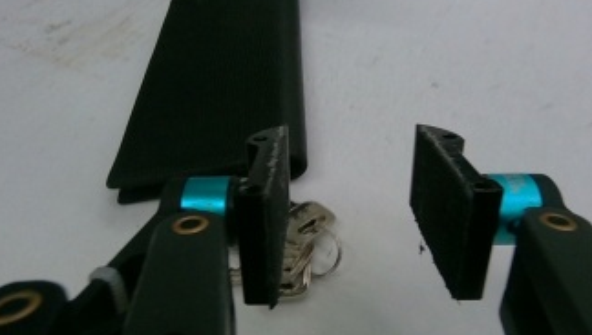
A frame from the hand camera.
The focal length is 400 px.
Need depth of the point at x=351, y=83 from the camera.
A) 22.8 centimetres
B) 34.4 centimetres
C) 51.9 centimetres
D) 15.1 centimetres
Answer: A)
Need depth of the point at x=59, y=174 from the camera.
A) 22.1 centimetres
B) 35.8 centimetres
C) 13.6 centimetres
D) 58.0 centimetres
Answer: A)
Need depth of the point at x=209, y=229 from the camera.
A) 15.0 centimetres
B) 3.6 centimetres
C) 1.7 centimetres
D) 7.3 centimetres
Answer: D)
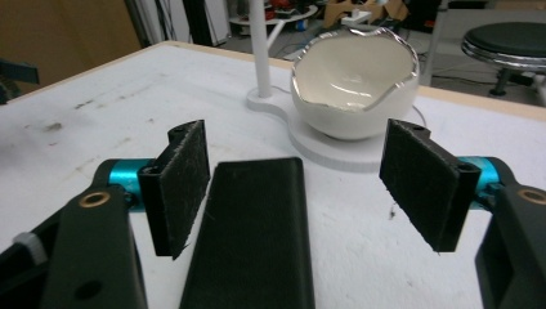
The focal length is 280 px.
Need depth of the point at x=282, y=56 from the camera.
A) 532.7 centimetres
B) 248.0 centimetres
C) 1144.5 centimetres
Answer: B)
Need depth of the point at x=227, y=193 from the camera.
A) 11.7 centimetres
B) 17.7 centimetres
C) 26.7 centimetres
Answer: C)
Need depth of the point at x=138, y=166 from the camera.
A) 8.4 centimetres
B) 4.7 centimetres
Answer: A)
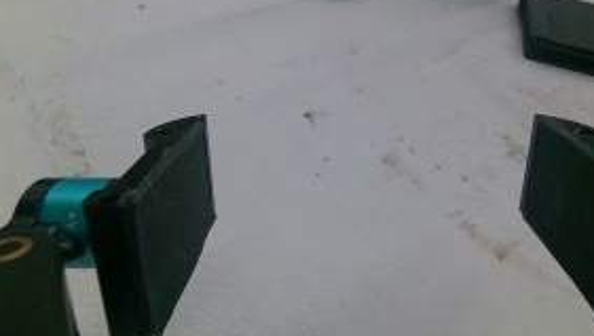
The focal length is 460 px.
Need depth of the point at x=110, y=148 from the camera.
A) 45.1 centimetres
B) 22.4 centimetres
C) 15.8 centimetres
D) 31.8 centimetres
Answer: B)
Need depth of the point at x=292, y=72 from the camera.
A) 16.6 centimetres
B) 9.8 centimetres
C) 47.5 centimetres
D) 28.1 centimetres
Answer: D)
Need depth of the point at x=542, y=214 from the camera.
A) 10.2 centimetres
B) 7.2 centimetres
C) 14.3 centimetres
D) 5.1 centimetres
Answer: A)
